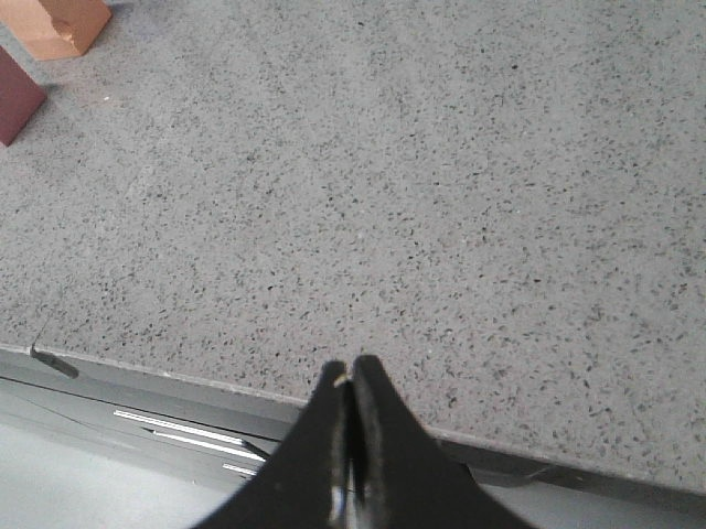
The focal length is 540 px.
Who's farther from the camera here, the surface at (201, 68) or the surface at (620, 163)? The surface at (201, 68), I'd say.
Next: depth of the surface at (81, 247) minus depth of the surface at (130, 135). Approximately -5.4 cm.
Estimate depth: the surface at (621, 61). The depth is 29.9 cm.
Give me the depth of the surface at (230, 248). Approximately 30.9 cm.
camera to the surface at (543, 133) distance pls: Looks like 28.7 cm.
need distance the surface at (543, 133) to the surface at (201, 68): It comes to 26.8 cm.
